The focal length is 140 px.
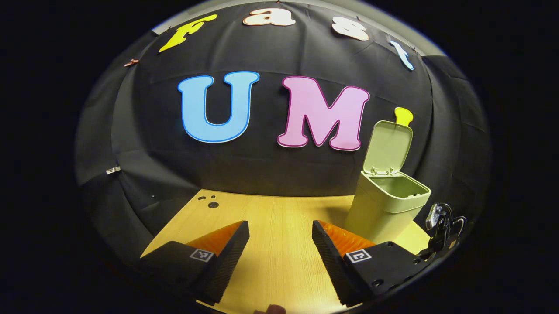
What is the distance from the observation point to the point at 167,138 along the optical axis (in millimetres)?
473

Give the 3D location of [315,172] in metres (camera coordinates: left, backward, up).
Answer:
(-0.151, -0.595, -0.062)

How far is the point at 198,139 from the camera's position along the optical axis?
1.611ft

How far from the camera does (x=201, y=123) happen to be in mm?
461

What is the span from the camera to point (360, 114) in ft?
1.58

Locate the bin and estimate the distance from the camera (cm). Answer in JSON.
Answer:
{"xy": [381, 209], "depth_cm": 24.6}

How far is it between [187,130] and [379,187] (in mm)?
681

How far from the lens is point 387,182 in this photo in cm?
40.8

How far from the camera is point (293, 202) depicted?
2.125 ft

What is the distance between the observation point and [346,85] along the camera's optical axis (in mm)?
434

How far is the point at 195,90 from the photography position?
40.0 cm

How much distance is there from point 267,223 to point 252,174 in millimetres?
243

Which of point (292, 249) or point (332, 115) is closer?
point (292, 249)

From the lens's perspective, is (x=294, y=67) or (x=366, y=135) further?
(x=366, y=135)

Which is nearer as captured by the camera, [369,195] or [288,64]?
[369,195]

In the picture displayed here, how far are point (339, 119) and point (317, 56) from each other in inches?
12.06

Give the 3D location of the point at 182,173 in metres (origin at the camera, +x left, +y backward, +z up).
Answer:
(0.484, -0.564, -0.077)

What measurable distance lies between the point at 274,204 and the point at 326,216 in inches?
9.83
